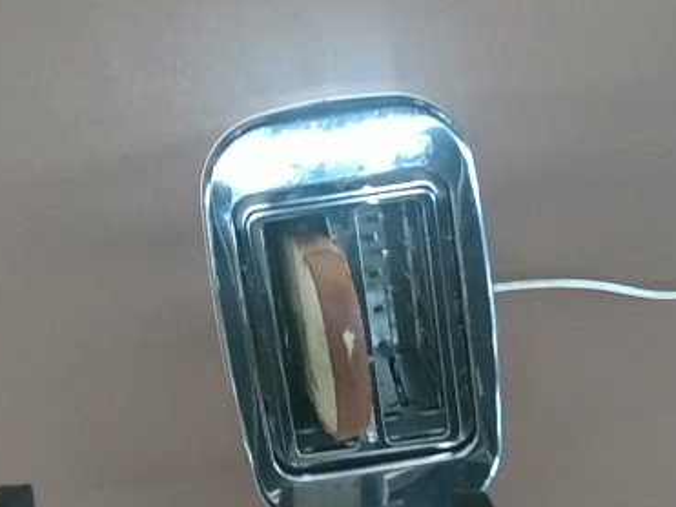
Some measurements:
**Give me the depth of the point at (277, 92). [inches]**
Its depth is about 21.5 inches.

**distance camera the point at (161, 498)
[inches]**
23.8 inches, roughly.

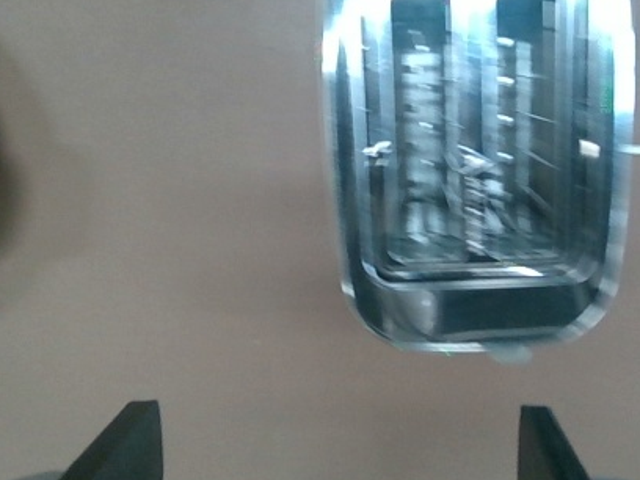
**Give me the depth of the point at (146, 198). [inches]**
Its depth is about 20.8 inches.

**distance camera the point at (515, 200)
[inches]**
13.4 inches, roughly.

